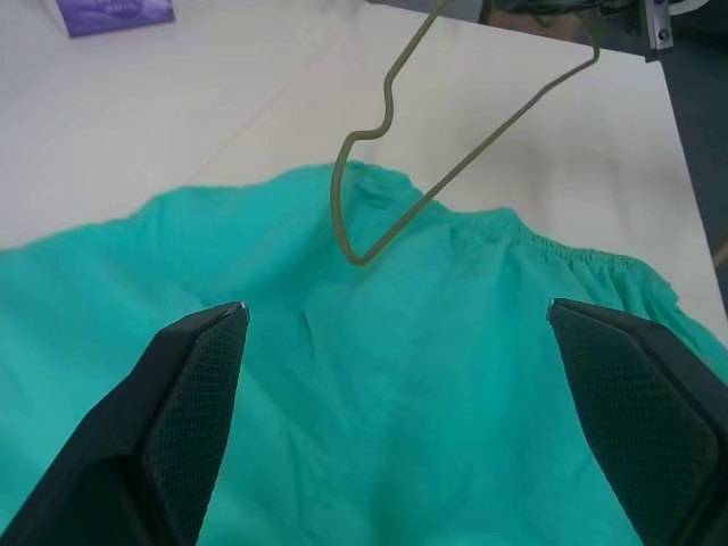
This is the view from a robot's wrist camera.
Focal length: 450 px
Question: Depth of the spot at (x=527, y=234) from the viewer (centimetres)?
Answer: It's 27.7 centimetres away.

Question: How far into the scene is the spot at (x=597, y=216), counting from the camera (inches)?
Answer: Looks like 13.1 inches.

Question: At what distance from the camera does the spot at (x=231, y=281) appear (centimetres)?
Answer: 24.1 centimetres from the camera.

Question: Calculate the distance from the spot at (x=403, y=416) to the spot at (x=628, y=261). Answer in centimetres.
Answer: ~16.9 centimetres

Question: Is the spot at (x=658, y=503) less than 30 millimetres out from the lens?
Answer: No.

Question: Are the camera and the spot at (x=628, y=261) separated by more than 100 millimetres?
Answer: Yes.

